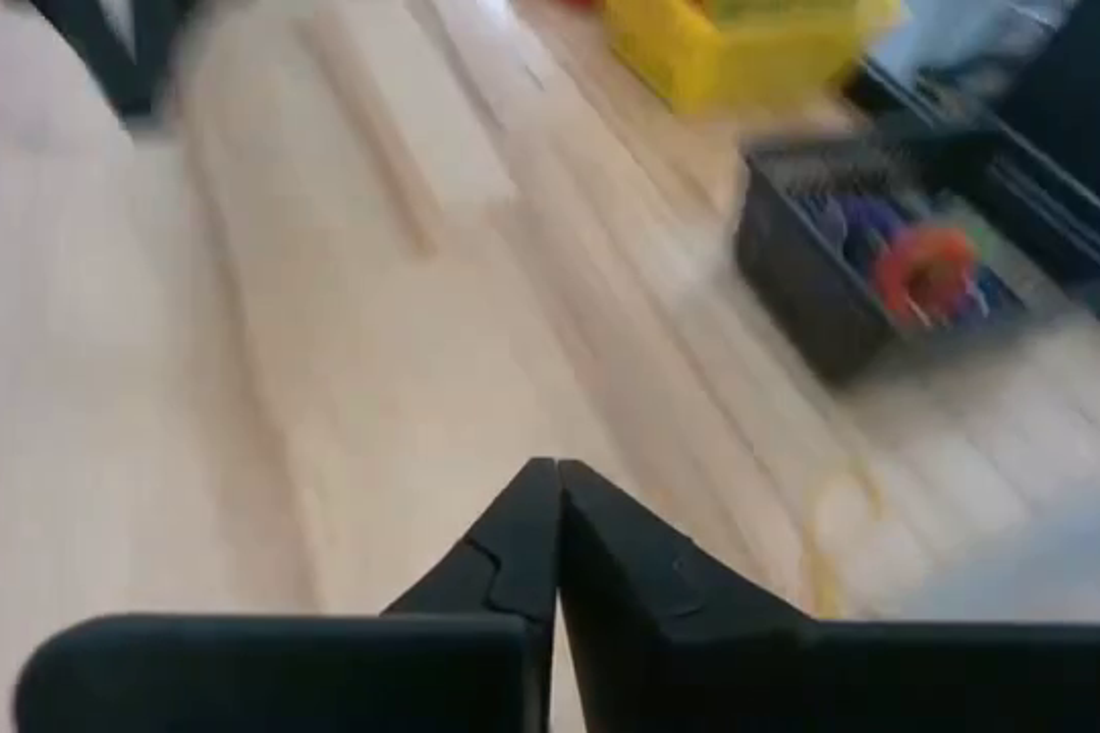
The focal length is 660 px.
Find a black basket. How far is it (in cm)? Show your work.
Position in the image: (968, 165)
Edges: (746, 278), (1087, 190)
Size in the image = √((1087 − 746)² + (278 − 190)²) = 352 px
True size ≈ 15.9 cm
Distance from the camera = focal length × true size / size in the image = 660 × 15.9 / 352 = 29.8 cm
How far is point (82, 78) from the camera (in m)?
0.314
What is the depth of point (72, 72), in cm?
31.5
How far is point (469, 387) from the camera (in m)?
0.243
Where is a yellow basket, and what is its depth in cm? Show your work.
Position in the image: (768, 60)
Edges: (620, 55), (858, 55)
Size in the image = 858 − 620 = 238 px
True size ≈ 14.4 cm
Distance from the camera = focal length × true size / size in the image = 660 × 14.4 / 238 = 39.9 cm
